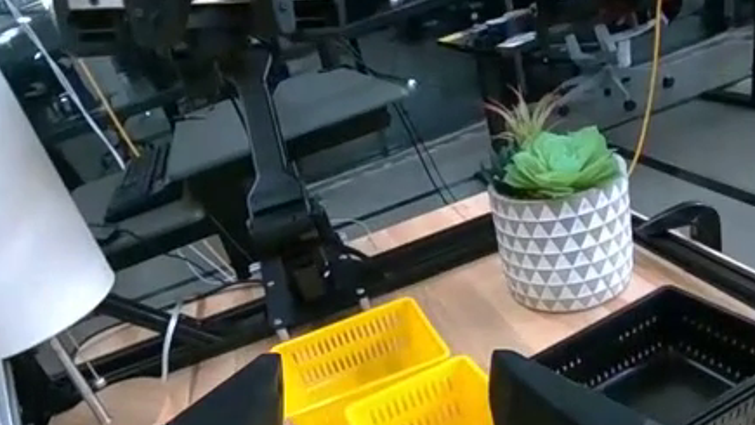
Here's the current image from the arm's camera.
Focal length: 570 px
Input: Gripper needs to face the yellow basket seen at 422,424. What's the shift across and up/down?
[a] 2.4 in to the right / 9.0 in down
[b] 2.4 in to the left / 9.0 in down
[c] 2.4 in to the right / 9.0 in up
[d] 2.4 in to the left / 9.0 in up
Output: a
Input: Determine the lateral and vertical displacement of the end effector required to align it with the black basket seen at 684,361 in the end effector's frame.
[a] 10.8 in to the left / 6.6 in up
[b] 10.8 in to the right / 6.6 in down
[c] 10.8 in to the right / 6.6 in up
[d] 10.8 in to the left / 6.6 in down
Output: b
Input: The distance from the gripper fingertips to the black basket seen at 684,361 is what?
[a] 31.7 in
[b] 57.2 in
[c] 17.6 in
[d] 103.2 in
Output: c
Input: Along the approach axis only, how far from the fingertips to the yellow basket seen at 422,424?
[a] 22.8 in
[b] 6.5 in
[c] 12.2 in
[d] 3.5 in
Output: c
